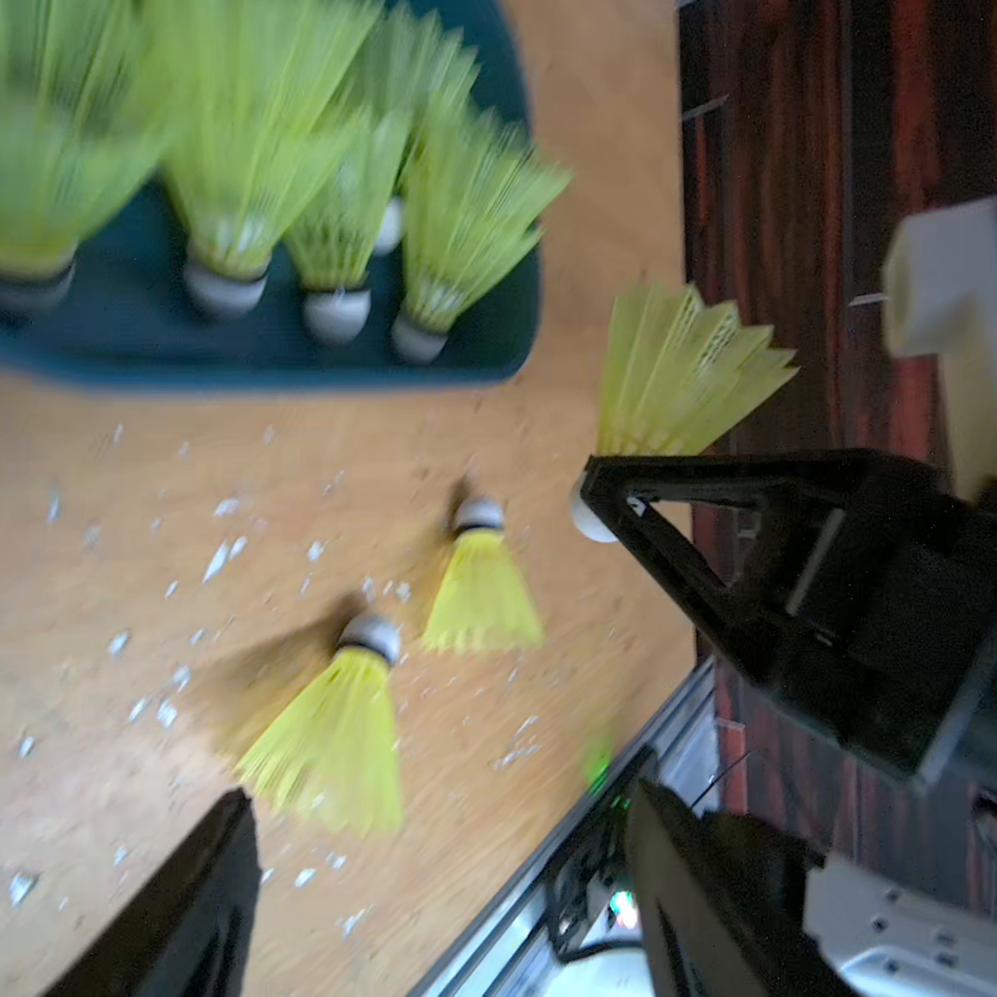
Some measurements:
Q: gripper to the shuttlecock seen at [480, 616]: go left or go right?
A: Horizontally, the shuttlecock seen at [480, 616] is offset from the gripper to the right.
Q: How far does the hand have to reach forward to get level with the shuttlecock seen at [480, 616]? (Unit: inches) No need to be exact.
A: Along the tool axis, the shuttlecock seen at [480, 616] sits beyond the tool tip by 7 in.
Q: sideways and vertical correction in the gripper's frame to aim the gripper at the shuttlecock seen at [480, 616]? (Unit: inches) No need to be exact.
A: The alignment correction needed for the shuttlecock seen at [480, 616] in the end effector's frame is 1 in right and 4 in down.
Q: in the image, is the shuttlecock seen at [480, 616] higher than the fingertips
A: Yes.
